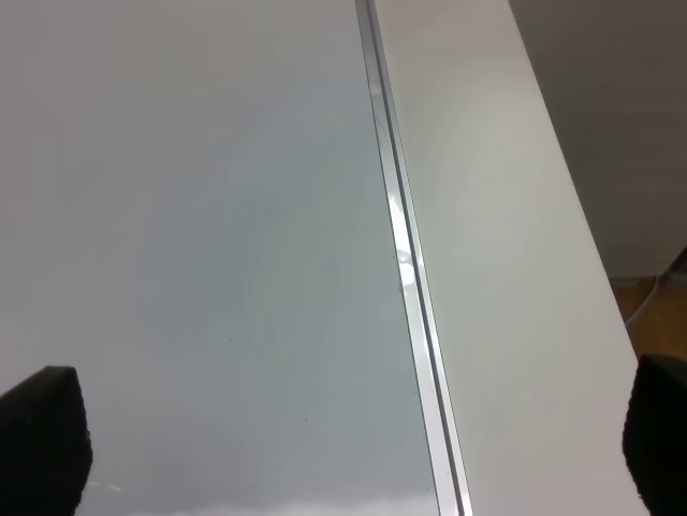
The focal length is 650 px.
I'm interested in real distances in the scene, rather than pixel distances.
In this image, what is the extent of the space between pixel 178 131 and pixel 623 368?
1.255 feet

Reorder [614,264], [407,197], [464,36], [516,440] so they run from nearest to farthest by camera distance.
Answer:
1. [516,440]
2. [407,197]
3. [464,36]
4. [614,264]

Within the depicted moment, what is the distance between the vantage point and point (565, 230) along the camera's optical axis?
51.6 cm

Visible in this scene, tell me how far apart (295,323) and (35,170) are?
0.24 m

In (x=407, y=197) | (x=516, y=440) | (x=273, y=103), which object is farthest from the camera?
(x=273, y=103)

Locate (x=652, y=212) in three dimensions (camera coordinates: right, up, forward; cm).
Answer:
(60.1, 9.2, 129.6)

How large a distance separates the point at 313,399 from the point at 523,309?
165mm

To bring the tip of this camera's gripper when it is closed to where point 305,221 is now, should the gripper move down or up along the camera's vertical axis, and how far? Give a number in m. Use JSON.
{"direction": "up", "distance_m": 0.058}

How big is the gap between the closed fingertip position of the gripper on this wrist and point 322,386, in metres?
0.30

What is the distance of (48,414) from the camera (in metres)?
0.10

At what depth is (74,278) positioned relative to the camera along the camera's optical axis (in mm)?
443

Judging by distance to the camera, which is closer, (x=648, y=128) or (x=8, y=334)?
(x=8, y=334)

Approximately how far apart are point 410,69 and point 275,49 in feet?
0.42

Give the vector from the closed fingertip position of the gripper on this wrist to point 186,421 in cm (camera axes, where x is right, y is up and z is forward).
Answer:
(-9.7, -6.7, 27.0)

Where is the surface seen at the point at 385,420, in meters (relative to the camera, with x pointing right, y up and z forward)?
(0.025, -0.100, 0.404)

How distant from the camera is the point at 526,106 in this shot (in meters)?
0.61

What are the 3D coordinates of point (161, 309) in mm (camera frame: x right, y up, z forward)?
(-123, -33, 436)

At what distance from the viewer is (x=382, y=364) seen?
42.8cm

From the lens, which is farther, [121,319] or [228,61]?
[228,61]

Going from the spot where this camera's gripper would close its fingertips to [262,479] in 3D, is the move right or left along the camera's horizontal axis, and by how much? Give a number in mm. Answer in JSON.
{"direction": "left", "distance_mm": 50}

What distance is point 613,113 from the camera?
107.9cm

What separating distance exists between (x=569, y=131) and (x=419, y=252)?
2.442 feet

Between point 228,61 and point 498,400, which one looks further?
point 228,61

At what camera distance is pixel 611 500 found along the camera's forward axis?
38.9 cm

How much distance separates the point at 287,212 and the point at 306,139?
0.09 metres

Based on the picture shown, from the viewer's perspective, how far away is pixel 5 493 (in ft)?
0.30

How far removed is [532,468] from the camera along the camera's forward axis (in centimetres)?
39.5
